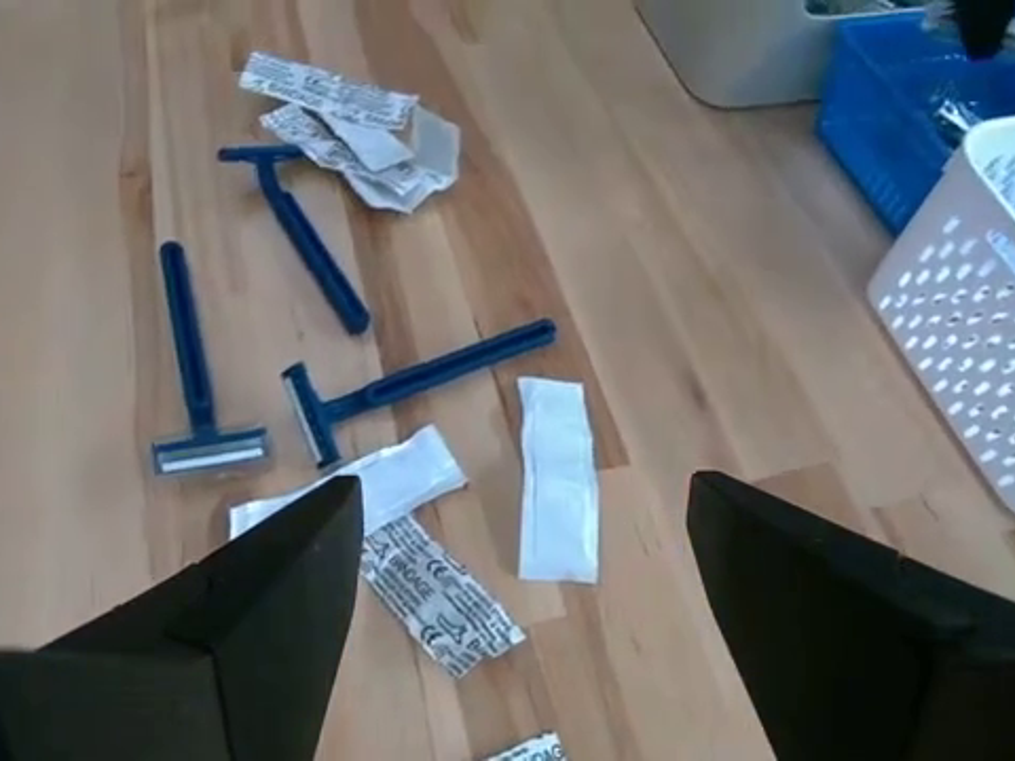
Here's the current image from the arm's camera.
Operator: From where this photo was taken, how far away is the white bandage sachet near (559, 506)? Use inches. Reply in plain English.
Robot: The camera is 10.0in from the white bandage sachet near (559, 506).
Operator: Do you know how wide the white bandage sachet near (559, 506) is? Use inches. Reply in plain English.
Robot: 1.0in or so.
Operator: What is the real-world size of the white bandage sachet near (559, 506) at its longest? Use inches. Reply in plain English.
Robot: It measures roughly 3.2in.
